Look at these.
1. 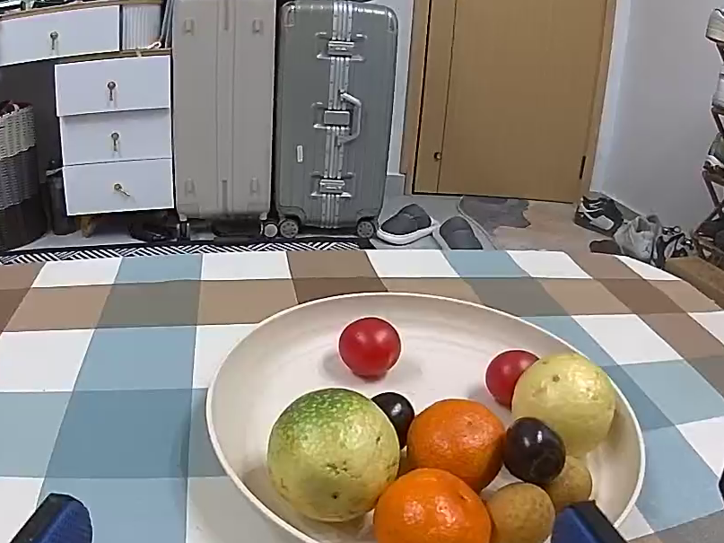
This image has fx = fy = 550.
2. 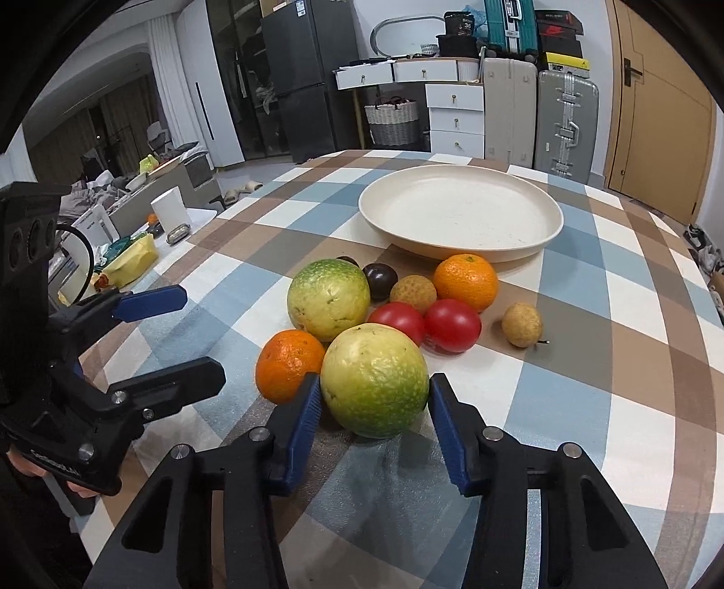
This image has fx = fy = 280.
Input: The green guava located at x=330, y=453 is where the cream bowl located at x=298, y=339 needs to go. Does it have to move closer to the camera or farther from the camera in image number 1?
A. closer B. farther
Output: A
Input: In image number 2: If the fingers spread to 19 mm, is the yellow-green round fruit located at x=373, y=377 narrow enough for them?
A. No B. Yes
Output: A
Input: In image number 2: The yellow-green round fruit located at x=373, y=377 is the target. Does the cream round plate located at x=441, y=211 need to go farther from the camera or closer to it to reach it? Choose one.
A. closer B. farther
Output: A
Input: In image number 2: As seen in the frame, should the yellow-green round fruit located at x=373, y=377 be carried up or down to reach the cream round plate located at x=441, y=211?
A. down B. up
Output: B
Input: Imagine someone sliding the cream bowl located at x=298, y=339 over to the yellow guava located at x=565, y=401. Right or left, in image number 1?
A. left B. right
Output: B
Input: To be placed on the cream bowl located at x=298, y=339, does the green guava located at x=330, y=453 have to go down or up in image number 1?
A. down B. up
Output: B
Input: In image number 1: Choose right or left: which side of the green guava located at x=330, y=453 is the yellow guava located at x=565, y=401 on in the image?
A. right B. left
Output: A
